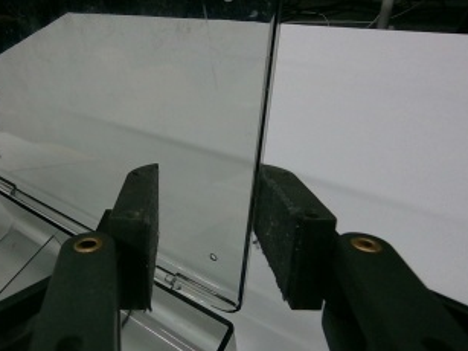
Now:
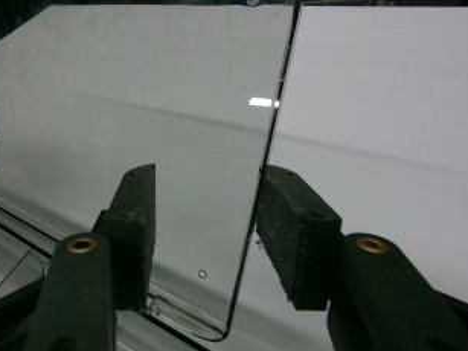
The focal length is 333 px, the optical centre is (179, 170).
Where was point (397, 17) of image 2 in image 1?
[395, 42]
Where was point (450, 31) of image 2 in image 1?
[442, 56]
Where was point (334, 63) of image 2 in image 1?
[337, 80]
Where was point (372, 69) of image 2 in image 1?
[372, 87]
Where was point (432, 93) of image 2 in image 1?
[425, 111]
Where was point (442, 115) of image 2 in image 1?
[434, 130]
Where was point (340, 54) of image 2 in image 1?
[343, 72]
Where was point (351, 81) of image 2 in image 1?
[352, 97]
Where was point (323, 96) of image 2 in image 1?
[327, 109]
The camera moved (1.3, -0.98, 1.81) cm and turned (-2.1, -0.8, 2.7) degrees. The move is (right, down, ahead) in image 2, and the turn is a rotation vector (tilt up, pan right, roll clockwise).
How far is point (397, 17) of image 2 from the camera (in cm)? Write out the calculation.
In image 1: (395, 42)
Lens distortion: small
Corrected for the turn = (395, 42) rotated by (2.1, 0.8, -2.7) degrees = (398, 16)
Disparity in x = 398 - 397 = 1 px, too small to triangulate
Estimated depth ≈ 29.2 cm
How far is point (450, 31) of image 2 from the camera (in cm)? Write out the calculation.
In image 1: (442, 56)
Lens distortion: small
Corrected for the turn = (442, 56) rotated by (2.1, 0.8, -2.7) degrees = (447, 28)
Disparity in x = 447 - 450 = -3 px, too small to triangulate
Estimated depth ≈ 26.2 cm
